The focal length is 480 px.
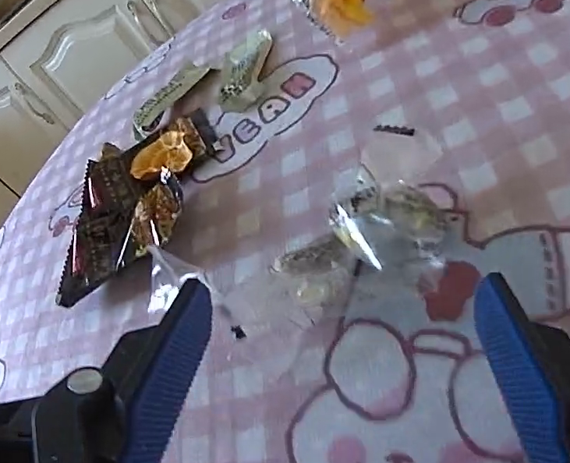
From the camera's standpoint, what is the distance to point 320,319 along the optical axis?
0.532 ft

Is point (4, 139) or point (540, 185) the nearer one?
point (540, 185)

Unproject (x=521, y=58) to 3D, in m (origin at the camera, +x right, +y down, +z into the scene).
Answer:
(0.099, -0.071, 0.176)

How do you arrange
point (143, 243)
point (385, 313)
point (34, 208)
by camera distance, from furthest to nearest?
point (34, 208) → point (143, 243) → point (385, 313)

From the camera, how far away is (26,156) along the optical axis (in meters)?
1.187

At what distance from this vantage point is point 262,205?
210 millimetres

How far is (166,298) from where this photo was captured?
20.9 cm

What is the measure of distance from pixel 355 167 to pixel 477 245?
66 millimetres

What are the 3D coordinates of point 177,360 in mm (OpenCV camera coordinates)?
(-24, 28, 100)

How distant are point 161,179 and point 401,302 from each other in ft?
0.486

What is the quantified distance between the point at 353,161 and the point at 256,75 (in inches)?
4.24

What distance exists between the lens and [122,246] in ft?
0.759

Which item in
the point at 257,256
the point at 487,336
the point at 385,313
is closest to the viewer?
the point at 487,336

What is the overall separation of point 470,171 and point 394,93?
0.063 m

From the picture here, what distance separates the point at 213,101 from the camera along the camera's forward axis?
28.8cm

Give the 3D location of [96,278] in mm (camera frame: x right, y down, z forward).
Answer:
(-96, 26, 231)

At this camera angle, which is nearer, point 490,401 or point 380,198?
point 490,401

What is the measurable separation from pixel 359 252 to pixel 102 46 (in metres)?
0.911

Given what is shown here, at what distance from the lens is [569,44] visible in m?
0.164

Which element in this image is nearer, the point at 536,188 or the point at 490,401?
the point at 490,401

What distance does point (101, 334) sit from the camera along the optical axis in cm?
22.0

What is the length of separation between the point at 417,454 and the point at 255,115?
0.192 m

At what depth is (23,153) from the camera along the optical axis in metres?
1.177
